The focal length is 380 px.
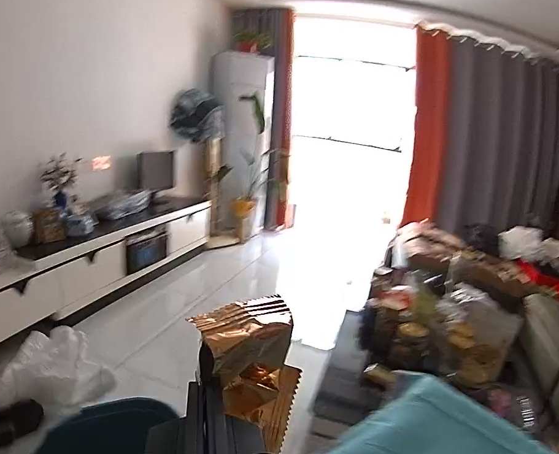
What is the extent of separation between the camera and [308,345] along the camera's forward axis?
1807 millimetres

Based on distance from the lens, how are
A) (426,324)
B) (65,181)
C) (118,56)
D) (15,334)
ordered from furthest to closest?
(118,56)
(65,181)
(15,334)
(426,324)

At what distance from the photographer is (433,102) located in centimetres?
318.2

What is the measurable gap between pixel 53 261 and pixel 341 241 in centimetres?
278.2

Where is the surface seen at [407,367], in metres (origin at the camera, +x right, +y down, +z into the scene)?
(0.361, 0.359, 0.934)

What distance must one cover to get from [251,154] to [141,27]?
146.1 centimetres

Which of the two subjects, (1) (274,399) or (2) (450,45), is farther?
(2) (450,45)

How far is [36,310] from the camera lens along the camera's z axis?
4.423 feet

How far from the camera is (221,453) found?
0.07 m

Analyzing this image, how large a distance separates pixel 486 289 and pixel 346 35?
276.6 cm

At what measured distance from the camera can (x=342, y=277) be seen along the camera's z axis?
111.32 inches

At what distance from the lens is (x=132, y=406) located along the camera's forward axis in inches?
14.06

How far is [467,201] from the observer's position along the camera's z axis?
10.660 feet

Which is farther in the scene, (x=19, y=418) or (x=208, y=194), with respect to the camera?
(x=208, y=194)

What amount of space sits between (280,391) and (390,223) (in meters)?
3.81

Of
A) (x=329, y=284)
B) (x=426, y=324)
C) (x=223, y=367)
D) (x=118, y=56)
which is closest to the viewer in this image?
(x=223, y=367)

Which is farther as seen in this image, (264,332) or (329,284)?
(329,284)

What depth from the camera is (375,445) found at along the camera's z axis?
27.3 cm

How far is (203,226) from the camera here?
113.64 inches

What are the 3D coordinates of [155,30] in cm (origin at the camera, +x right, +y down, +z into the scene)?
(-82.2, -151.9, 245.2)

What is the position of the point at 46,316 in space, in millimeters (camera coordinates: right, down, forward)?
(-1077, 390, 1472)

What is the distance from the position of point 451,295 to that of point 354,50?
295.4cm

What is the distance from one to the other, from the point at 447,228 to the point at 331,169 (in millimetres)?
1288
